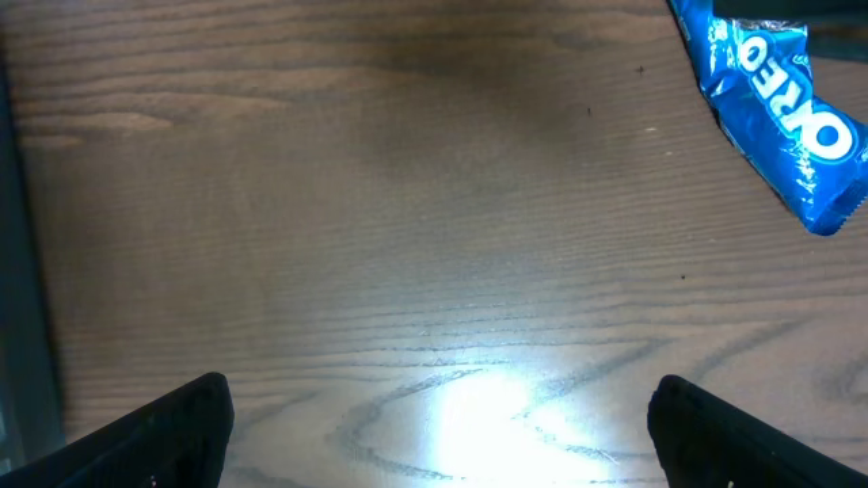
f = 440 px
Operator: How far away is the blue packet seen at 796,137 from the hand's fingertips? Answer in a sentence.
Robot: The fingertips are 26.4 centimeters from the blue packet seen at 796,137.
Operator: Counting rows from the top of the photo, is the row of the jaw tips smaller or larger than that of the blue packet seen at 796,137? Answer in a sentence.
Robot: The row number is larger for the jaw tips.
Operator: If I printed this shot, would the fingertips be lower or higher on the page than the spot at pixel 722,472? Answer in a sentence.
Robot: In the shot, the fingertips appear higher than the spot at pixel 722,472.
